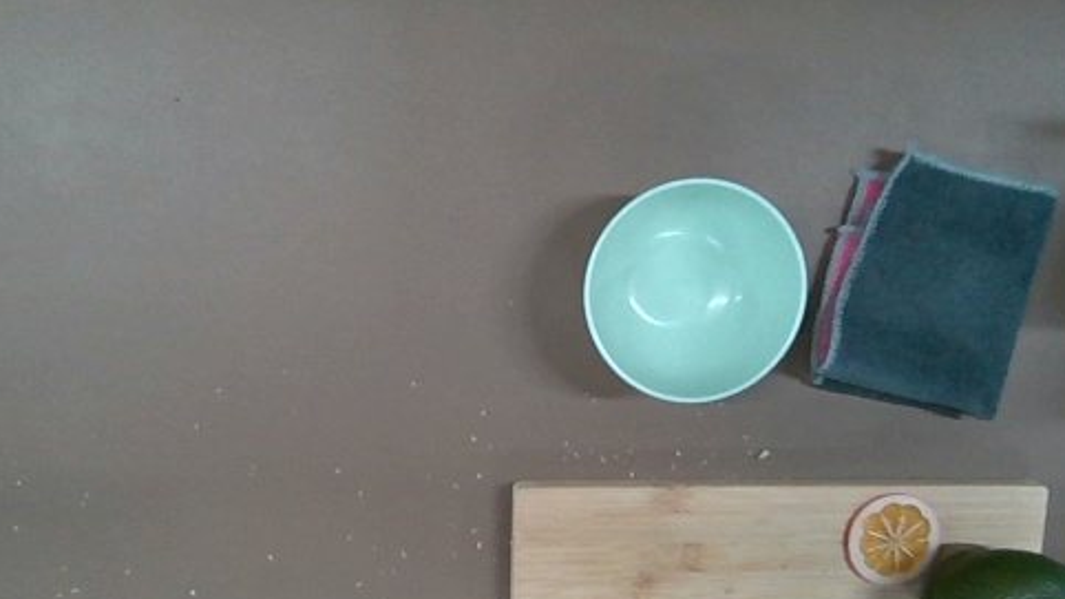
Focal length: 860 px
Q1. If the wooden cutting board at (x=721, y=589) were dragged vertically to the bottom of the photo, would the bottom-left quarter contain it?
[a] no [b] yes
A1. [a]

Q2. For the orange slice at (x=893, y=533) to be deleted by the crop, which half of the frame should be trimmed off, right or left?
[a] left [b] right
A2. [b]

